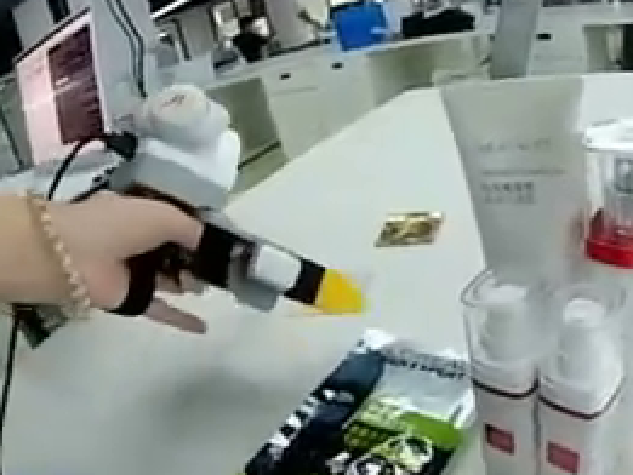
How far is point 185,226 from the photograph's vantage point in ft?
1.004

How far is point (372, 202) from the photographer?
0.638 m

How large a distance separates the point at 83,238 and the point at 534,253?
0.730 ft

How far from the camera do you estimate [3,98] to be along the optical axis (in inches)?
173.13

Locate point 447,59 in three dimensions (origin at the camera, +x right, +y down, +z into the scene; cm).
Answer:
(78.8, -110.9, 295.6)

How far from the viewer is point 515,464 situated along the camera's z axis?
0.650ft

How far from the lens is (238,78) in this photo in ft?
10.653

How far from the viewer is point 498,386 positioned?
7.25 inches

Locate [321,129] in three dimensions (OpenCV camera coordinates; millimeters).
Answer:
(24, -640, 2995)

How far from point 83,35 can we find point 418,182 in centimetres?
53.8

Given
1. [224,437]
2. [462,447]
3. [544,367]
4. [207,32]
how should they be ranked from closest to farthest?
[544,367] < [462,447] < [224,437] < [207,32]

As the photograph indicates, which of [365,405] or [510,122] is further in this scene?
[365,405]

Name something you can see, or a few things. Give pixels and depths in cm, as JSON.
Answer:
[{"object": "tall white tube", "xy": [515, 180], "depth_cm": 20.0}, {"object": "red collar", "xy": [631, 250], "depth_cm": 16.5}]

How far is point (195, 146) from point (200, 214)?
4.3cm

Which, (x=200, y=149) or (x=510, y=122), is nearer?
(x=510, y=122)

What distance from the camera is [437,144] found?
783mm

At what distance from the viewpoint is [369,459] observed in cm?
27.0
